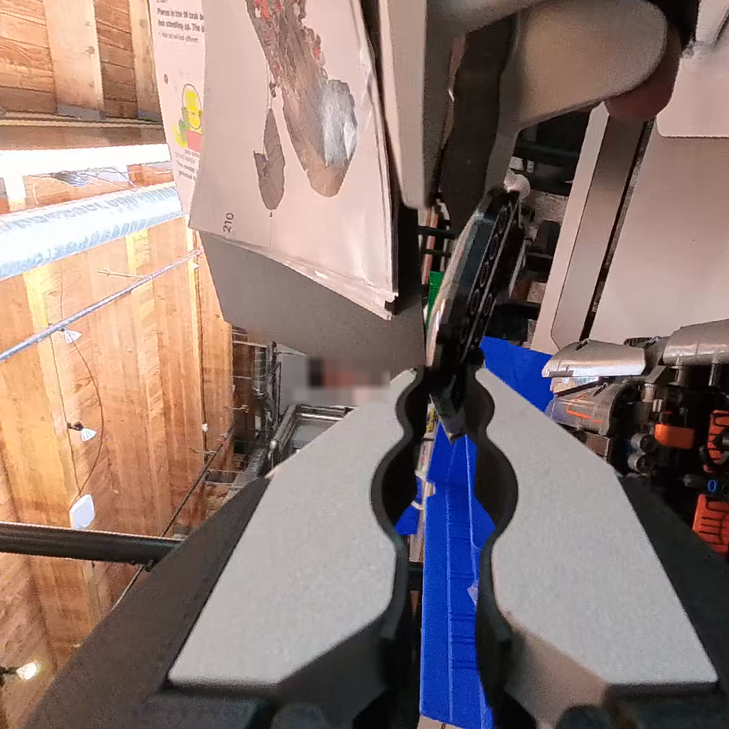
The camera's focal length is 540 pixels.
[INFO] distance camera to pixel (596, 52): 15.6 cm.
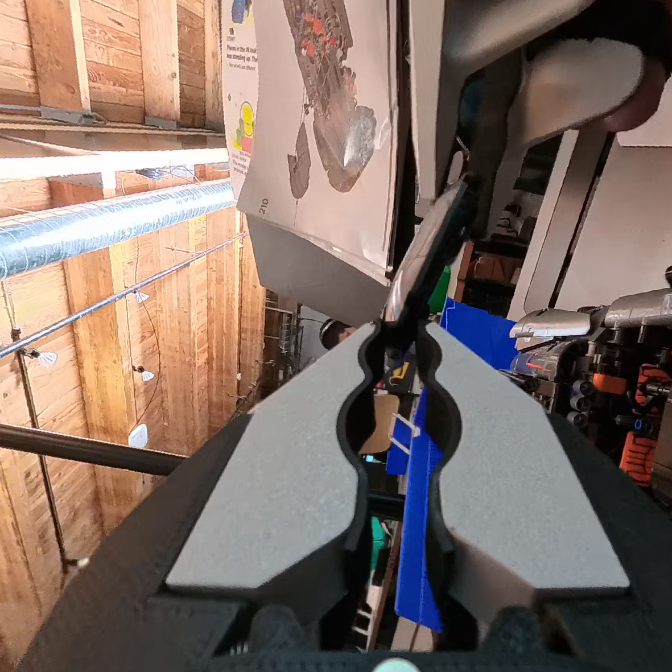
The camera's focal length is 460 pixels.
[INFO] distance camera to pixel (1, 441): 103.5 cm.
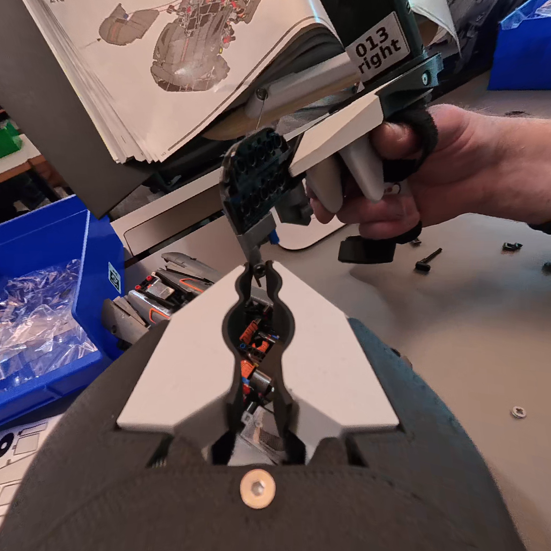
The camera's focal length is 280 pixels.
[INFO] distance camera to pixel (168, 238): 47.6 cm.
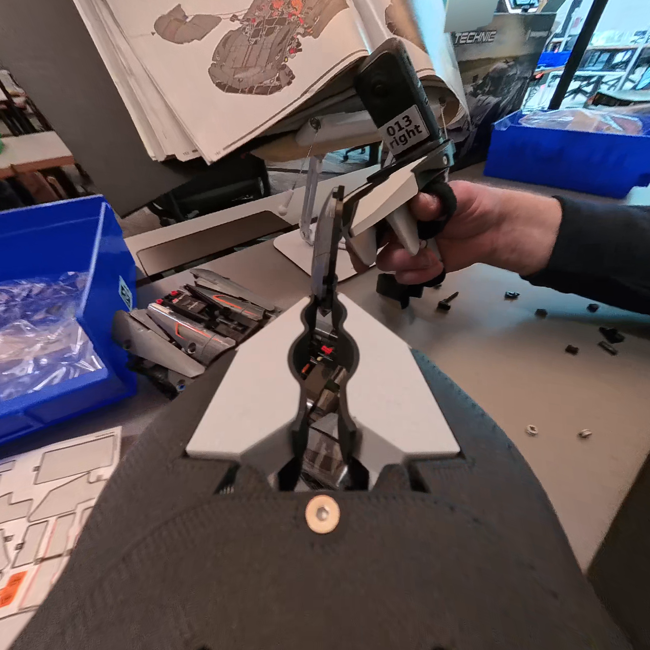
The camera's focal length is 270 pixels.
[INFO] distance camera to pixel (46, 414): 21.5 cm.
